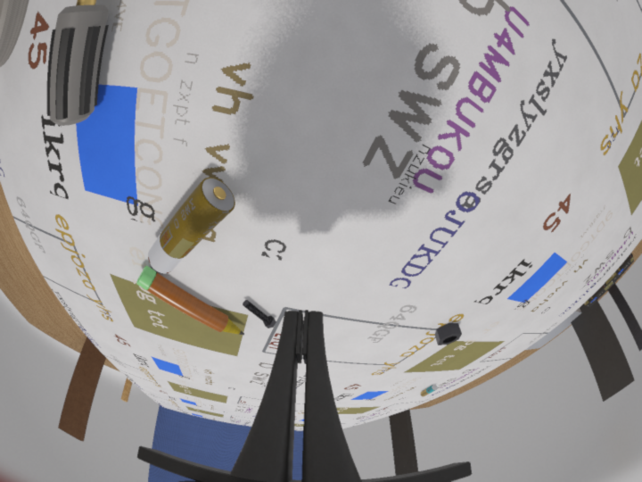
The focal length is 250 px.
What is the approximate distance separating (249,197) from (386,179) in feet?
0.232

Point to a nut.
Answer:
(448, 332)

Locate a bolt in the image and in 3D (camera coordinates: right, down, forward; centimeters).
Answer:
(260, 314), at (-4.8, 5.8, 18.9)

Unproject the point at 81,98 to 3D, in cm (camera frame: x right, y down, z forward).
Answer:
(-10.7, -6.3, 6.1)

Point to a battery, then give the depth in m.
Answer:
(191,224), 0.109 m

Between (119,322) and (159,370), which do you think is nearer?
(119,322)

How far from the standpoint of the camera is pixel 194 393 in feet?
1.475

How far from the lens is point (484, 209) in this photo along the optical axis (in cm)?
13.2

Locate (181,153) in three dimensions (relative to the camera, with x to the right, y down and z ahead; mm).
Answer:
(-69, -43, 105)

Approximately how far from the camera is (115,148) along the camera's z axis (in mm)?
98

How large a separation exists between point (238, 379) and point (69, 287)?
0.280 metres

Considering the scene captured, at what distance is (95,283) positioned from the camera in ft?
0.582

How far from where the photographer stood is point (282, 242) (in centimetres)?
14.7

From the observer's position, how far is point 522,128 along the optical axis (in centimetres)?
9.6

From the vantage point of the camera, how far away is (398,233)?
144 millimetres

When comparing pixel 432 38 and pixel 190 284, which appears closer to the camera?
pixel 432 38

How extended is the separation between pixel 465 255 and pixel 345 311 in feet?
0.339

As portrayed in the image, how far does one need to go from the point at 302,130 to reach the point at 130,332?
0.326 meters

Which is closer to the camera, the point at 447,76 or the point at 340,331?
the point at 447,76

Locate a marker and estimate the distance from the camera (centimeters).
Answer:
[185,302], 16.9 centimeters

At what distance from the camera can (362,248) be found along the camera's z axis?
152 mm
